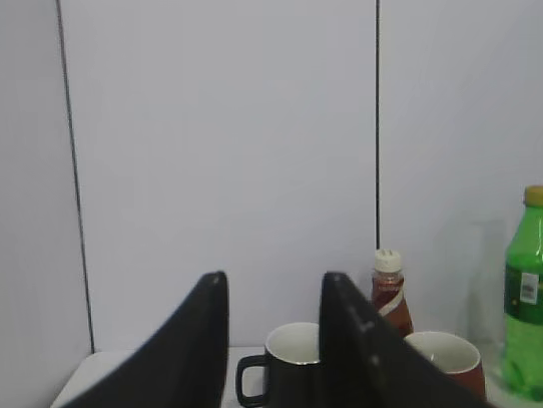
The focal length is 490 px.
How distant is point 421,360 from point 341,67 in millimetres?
568

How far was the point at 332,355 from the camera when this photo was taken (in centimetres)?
10.4

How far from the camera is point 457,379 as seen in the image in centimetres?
47.7

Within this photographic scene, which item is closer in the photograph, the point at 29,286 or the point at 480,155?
the point at 29,286

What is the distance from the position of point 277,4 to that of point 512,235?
42.6 centimetres

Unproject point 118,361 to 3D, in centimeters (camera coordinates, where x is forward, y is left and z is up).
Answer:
(66.9, 20.3, -20.8)

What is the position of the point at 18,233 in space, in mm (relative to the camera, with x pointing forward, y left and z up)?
(536, 274, -31)

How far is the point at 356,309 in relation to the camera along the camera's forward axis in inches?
3.85

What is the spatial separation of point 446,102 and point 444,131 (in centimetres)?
3.7

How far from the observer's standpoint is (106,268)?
0.672m

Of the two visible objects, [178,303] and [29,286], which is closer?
[29,286]

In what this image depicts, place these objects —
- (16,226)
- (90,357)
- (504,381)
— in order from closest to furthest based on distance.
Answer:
(16,226)
(504,381)
(90,357)

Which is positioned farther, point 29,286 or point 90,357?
point 90,357

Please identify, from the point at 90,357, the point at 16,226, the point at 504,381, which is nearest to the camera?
the point at 16,226

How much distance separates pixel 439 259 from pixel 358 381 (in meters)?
0.625

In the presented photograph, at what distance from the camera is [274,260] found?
66.9 centimetres

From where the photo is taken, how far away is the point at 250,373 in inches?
24.79

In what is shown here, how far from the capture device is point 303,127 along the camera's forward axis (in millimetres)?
629

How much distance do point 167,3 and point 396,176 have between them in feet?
1.189

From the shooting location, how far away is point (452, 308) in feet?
2.245

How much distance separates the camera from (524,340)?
56.1 cm

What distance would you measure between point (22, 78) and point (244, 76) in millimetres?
254

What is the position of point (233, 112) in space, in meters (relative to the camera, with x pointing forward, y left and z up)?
(0.625, 0.048, 0.117)
